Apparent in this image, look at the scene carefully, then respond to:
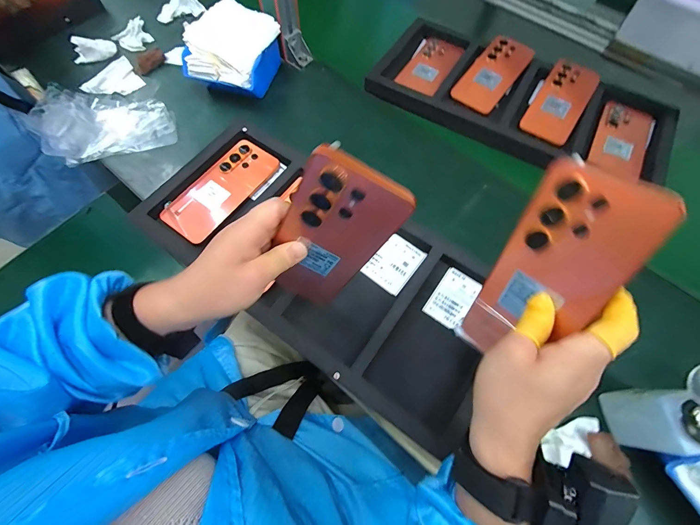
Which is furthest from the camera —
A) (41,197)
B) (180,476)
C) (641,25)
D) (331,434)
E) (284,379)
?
(41,197)

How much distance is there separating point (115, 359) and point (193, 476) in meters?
0.112

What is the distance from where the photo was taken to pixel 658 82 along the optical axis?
58.0 centimetres

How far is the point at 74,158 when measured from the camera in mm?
484

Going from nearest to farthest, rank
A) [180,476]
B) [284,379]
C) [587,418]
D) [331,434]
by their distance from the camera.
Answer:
1. [180,476]
2. [587,418]
3. [331,434]
4. [284,379]

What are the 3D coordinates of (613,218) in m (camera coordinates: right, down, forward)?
(0.170, -0.028, 0.202)

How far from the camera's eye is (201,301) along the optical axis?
0.239 meters

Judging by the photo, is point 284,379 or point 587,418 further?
point 284,379

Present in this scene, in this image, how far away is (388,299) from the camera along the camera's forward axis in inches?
15.71

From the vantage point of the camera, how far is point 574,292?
224 mm

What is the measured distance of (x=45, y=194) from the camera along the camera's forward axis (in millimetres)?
766

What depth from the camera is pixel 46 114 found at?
47.2 centimetres

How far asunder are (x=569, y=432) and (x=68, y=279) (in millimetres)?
511

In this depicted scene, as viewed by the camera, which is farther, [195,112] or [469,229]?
[195,112]

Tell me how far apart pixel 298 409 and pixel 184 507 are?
0.861ft

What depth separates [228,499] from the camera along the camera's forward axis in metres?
0.205

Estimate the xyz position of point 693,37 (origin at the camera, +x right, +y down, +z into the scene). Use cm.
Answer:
(70.4, -46.1, 64.0)

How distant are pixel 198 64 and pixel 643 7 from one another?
912 mm

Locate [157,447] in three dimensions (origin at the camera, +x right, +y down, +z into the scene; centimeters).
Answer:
(-12.2, 11.8, 20.0)

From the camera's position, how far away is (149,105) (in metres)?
0.522

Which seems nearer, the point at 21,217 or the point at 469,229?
the point at 469,229

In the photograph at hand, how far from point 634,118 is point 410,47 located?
40.9cm

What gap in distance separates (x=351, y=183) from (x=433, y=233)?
24.9cm
